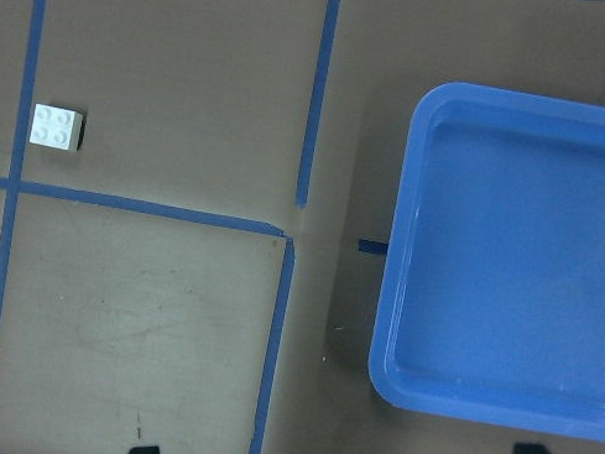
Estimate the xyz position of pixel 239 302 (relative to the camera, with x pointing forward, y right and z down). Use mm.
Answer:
(487, -54, 65)

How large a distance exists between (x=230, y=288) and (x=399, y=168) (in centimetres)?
17.4

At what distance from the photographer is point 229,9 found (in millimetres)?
474

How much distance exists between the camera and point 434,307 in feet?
1.588

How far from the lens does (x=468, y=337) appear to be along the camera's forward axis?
1.594ft

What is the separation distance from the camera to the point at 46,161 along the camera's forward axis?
18.93 inches

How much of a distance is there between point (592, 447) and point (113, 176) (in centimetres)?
47.3

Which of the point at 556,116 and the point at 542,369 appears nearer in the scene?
the point at 556,116

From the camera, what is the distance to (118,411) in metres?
0.492

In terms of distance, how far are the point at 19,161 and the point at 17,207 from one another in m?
0.039

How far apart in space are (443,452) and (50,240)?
0.384 meters

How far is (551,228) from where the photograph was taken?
480 mm

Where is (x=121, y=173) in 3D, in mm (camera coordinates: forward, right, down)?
(481, -152, -45)

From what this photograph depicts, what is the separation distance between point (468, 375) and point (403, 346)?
0.061m

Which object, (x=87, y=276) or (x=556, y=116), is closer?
(x=556, y=116)

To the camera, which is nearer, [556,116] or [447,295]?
[556,116]

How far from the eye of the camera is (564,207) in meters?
0.479

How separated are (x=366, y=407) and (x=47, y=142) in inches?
13.71

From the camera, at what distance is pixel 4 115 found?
0.479m

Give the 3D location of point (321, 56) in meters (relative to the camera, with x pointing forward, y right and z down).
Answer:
(0.476, 0.015, -0.141)

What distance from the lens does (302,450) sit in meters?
0.494
